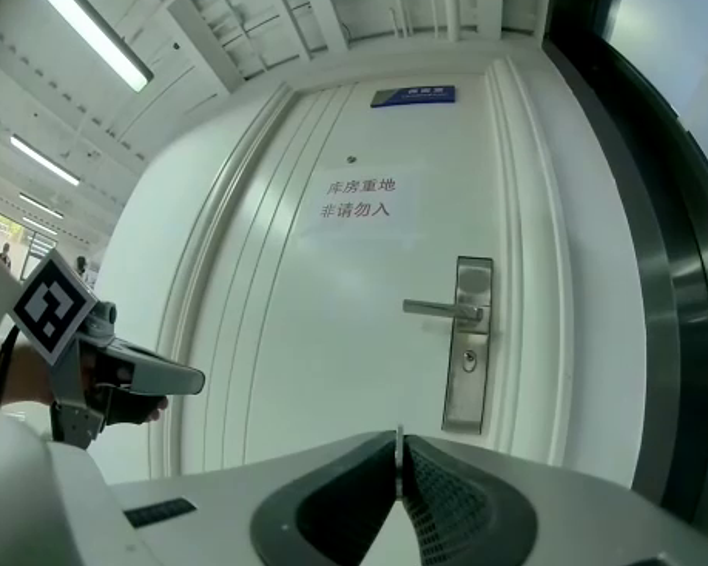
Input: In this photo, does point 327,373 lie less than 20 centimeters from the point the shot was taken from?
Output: No
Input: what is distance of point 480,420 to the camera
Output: 31.1 centimeters
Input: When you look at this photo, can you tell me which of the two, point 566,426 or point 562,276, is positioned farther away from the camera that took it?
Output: Point 562,276
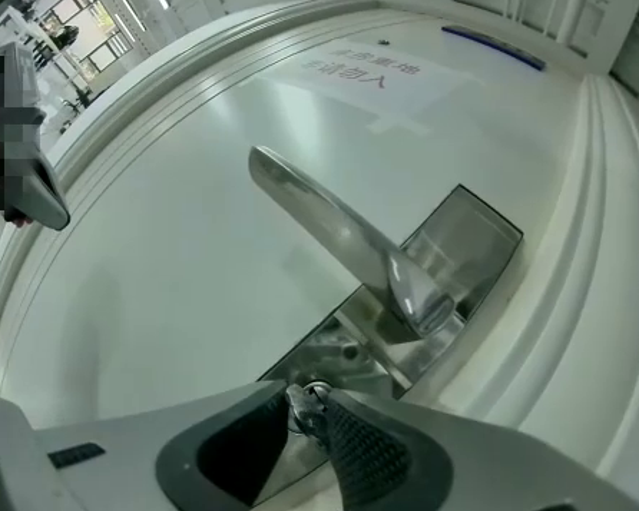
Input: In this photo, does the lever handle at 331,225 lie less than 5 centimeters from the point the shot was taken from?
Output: No
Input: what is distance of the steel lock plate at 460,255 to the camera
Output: 14.3 centimeters
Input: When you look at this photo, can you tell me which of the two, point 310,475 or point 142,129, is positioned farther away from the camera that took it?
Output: Point 142,129
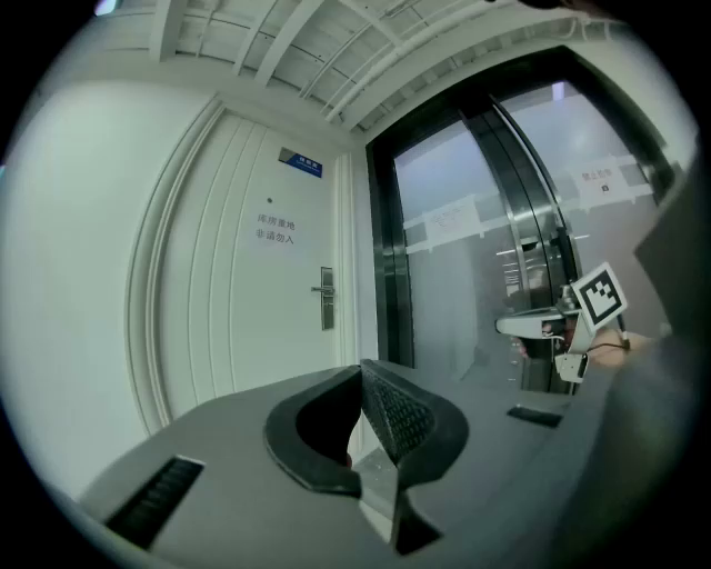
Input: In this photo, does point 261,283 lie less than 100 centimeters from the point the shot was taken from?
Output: Yes
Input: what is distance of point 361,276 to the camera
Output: 105.3 centimeters
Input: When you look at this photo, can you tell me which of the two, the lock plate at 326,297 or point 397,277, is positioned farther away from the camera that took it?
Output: Point 397,277
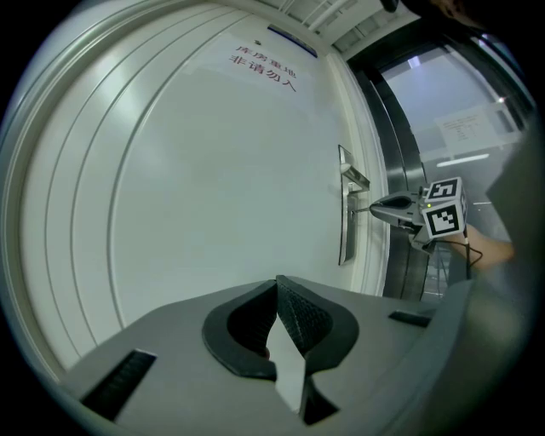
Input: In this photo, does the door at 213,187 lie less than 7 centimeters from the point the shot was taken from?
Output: No
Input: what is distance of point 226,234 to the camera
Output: 16.9 centimeters
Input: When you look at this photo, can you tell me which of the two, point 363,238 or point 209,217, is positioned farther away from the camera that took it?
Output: Point 363,238
